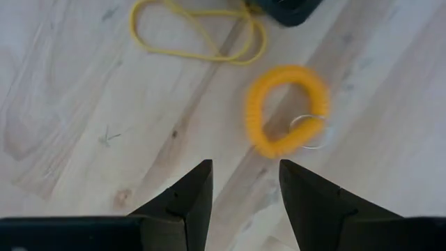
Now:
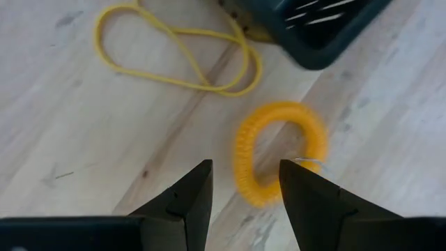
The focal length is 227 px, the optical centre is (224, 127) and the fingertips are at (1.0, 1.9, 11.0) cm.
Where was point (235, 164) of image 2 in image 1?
[248, 122]
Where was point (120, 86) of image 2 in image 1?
[151, 64]
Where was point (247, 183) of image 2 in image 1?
[259, 138]
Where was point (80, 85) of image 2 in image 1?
[121, 65]
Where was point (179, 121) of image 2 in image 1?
[199, 89]
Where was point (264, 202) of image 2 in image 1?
[275, 154]
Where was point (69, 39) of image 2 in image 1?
[111, 28]
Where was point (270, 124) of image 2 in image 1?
[277, 86]
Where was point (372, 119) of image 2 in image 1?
[374, 78]
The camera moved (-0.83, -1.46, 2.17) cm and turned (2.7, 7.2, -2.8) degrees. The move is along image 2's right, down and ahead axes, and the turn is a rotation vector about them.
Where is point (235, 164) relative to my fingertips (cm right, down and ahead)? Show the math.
Same point in image 1: (248, 122)
Lens distortion: small
With the camera's turn undone = (248, 122) rotated by (-2.7, -7.2, 2.8) degrees = (219, 133)
Parallax in y = 133 - 164 = -31 px
Pixels from centre = 133 - 127 = 6 px
Depth = (focal length * move down - pixels from centre * move ahead) / parallax = (227 * (-1.46) - 6 * 2.17) / (-31) = (-331.42 - 13.02) / (-31) = -344.44 / (-31) = 11.1 cm
Right of the camera = (x - centre x) * depth / focal length = (235 - 224) * 11.1 / 227 = 0.5 cm
Down from the camera = (y - centre y) * depth / focal length = (164 - 127) * 11.1 / 227 = 1.8 cm
Offset = (right, down, depth) - fingertips = (0.5, 1.8, 11.1) - (1.0, 1.9, 11.0) = (-0.5, -0.1, 0.1) cm
Would closing now pinch that exact spot? yes
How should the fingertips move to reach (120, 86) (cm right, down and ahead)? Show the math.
Same point in image 1: (151, 64)
Lens distortion: small
With the camera's turn undone = (151, 64) rotated by (-2.7, -7.2, 2.8) degrees = (122, 68)
Parallax in y = 68 - 86 = -18 px
Pixels from centre = 68 - 127 = -59 px
Depth = (focal length * move down - pixels from centre * move ahead) / parallax = (227 * (-1.46) - (-59) * 2.17) / (-18) = (-331.42 - (-128.03)) / (-18) = -203.39 / (-18) = 11.3 cm
Right of the camera = (x - centre x) * depth / focal length = (120 - 224) * 11.3 / 227 = -5.2 cm
Down from the camera = (y - centre y) * depth / focal length = (86 - 127) * 11.3 / 227 = -2.0 cm
Offset = (right, down, depth) - fingertips = (-5.2, -2.0, 11.3) - (1.0, 1.9, 11.0) = (-6.2, -3.9, 0.3) cm
Would closing now pinch that exact spot? no
